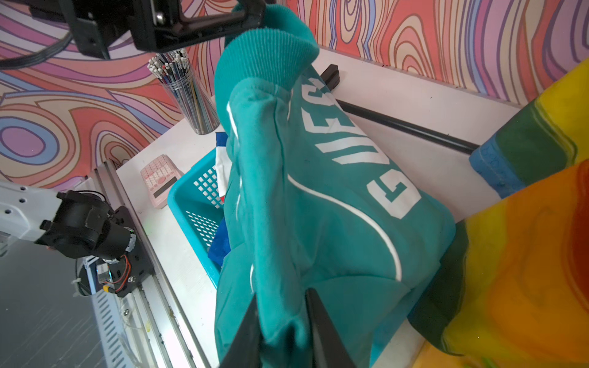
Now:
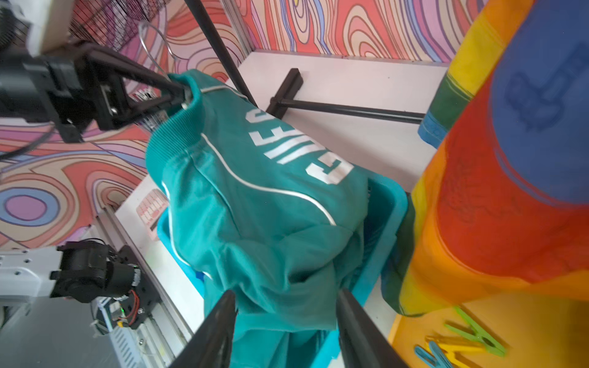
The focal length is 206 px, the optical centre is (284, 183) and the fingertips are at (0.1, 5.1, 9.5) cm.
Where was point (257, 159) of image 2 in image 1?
[306, 148]
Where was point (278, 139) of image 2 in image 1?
[334, 132]
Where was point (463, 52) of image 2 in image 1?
[568, 81]
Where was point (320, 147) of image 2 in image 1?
[384, 159]
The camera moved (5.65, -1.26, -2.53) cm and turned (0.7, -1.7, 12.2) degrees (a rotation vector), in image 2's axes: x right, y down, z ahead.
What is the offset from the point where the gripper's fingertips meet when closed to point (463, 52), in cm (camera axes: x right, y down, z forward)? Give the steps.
In image 1: (568, 81)
Lens distortion: small
Without the rotation = (568, 81) rotated by (-0.7, 1.7, -12.2) degrees = (555, 20)
Parallax in x = 555 - 463 = 92 px
Pixels from centre = 555 - 284 = 271 px
Depth = (focal length * move right - pixels from centre * move ahead) / parallax = (206 * 5.65 - 271 * (-2.53)) / 92 = (1163.9 - (-685.63)) / 92 = 1849.53 / 92 = 20.1 cm
Right of the camera ≈ 17.5 cm
Down from the camera ≈ -12.0 cm
Offset = (right, down, depth) - fingertips = (17.5, -12.0, 20.1) - (0.1, 5.1, 9.5) = (17.4, -17.1, 10.6) cm
Would closing now pinch that exact spot? no
